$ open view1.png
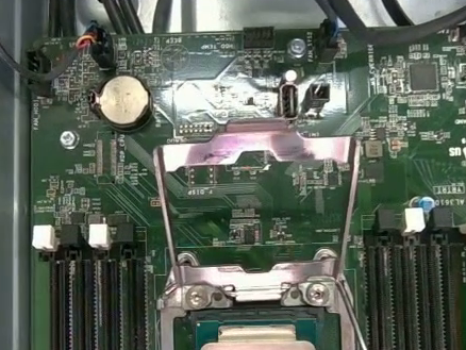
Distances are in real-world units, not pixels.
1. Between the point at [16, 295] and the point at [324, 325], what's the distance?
About 12.0 centimetres apart.
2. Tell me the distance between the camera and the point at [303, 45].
The depth is 17.8 centimetres.
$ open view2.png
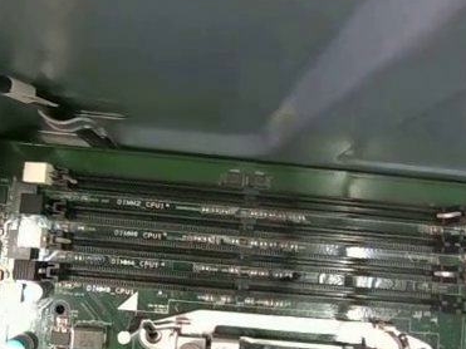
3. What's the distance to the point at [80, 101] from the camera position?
Around 14.0 centimetres.
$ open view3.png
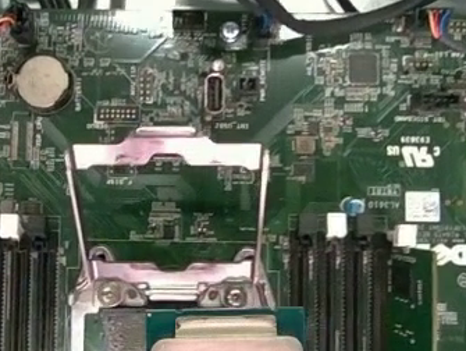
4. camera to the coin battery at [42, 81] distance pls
It's roughly 20.2 centimetres from the lens.
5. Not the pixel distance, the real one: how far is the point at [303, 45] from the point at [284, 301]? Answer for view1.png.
Roughly 10.4 centimetres in a straight line.
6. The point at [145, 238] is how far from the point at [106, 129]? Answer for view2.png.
My estimate is 3.9 centimetres.
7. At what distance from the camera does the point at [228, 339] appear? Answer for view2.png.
16.1 centimetres, roughly.
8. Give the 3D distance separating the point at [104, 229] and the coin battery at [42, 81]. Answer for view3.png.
Looks like 6.0 centimetres.
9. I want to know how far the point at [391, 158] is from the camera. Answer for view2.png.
Roughly 17.3 centimetres from the viewpoint.
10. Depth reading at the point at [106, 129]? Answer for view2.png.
16.6 centimetres.
